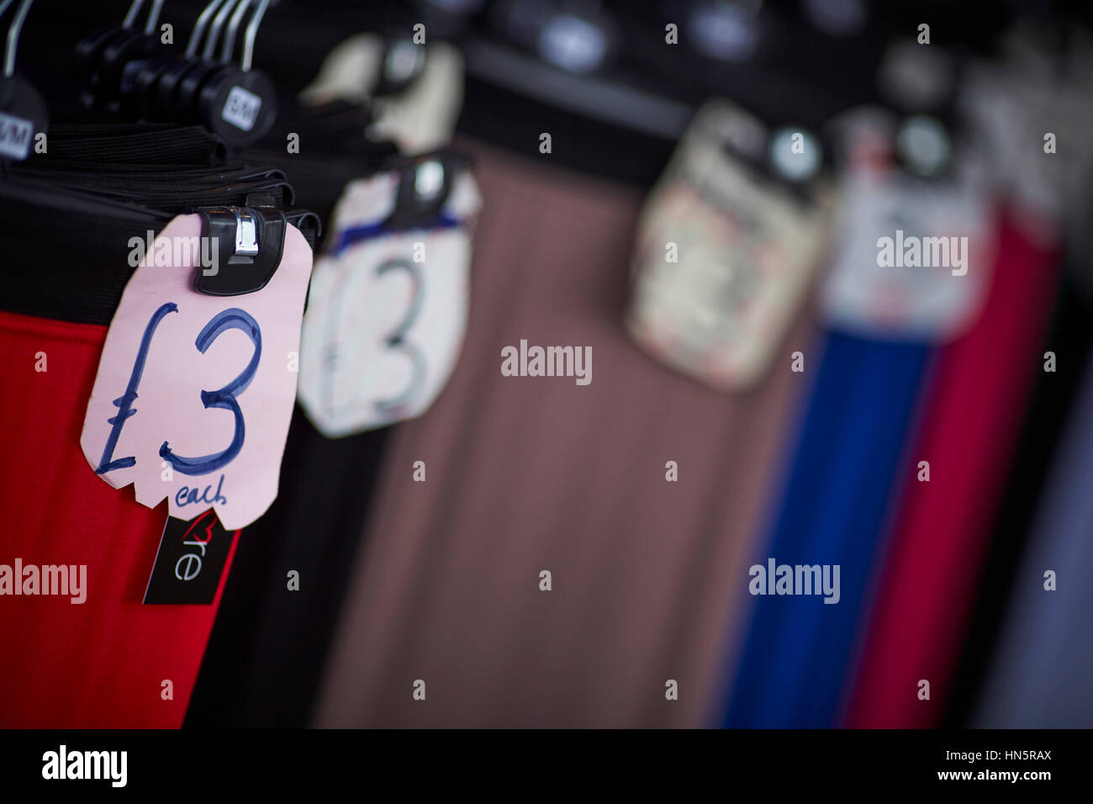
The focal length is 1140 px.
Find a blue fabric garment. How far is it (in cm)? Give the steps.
Position in the image: (830, 533)
Edge pixels: (774, 727), (882, 342)
Apparent span = sqrt((882 - 774)^2 + (727 - 342)^2) = 400 px
Real span ≈ 24.8 cm
Distance = focal length * real span / apparent span = 1140 * 24.8 / 400 = 70.7 cm
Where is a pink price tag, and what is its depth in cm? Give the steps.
Position in the image: (198, 383)
Edge pixels: (174, 514), (200, 219)
Apparent span = sqrt((200 - 174)^2 + (514 - 219)^2) = 296 px
Real span ≈ 8.5 cm
Distance = focal length * real span / apparent span = 1140 * 8.5 / 296 = 32.7 cm
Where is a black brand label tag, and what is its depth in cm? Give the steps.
Position in the image: (189, 561)
Edge pixels: (165, 602), (215, 513)
Apparent span = sqrt((215 - 165)^2 + (602 - 513)^2) = 102 px
Real span ≈ 3.0 cm
Distance = focal length * real span / apparent span = 1140 * 3.0 / 102 = 33.5 cm
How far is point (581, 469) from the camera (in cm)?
64.8
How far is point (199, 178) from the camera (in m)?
0.325
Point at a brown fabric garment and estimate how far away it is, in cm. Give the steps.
Position in the image: (560, 502)
Edge pixels: (507, 726), (630, 192)
Apparent span = sqrt((630 - 507)^2 + (726 - 192)^2) = 548 px
Real span ≈ 30.7 cm
Distance = focal length * real span / apparent span = 1140 * 30.7 / 548 = 63.9 cm
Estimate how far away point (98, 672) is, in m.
0.335
